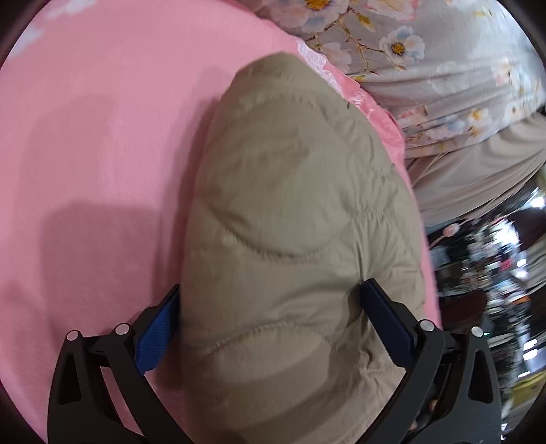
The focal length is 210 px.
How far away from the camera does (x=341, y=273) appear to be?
9.7 centimetres

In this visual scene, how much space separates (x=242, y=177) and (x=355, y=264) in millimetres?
73

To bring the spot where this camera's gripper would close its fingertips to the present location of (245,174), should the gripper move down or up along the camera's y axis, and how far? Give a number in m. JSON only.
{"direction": "up", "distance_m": 0.057}

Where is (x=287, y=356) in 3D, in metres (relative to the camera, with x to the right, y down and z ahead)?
(0.006, 0.055, 0.073)

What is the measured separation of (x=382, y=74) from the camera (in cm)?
51.0

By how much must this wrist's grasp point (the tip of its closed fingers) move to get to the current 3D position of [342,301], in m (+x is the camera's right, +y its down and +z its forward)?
(0.035, 0.005, -0.035)

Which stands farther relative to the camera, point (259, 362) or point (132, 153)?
point (132, 153)

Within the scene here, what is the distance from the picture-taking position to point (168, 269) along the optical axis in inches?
4.30

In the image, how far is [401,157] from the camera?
0.71m

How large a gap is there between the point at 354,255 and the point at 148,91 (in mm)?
212

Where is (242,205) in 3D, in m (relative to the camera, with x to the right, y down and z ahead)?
(-0.014, -0.007, 0.093)

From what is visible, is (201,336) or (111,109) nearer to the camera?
(201,336)

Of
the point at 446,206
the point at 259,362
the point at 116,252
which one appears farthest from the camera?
the point at 446,206

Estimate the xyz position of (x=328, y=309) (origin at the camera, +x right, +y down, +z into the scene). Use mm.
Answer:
(26, 42, 90)

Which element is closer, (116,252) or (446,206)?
(116,252)

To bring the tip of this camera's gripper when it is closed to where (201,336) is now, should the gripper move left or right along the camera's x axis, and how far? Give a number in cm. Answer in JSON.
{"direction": "left", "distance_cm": 3.1}

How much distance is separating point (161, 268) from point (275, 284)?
0.07 metres

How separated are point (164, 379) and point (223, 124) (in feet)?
0.52

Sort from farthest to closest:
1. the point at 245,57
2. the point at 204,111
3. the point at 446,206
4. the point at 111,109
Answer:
the point at 446,206 > the point at 245,57 > the point at 204,111 > the point at 111,109

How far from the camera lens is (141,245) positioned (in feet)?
0.34

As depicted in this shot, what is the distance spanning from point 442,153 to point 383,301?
0.96 metres

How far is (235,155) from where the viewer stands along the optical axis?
0.10m

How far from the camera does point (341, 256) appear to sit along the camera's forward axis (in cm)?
10.0

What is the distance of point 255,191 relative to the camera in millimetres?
94

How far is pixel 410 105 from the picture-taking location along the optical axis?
610 millimetres

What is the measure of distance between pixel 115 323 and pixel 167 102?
178 mm

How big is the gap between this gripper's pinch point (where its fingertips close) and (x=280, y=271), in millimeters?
47
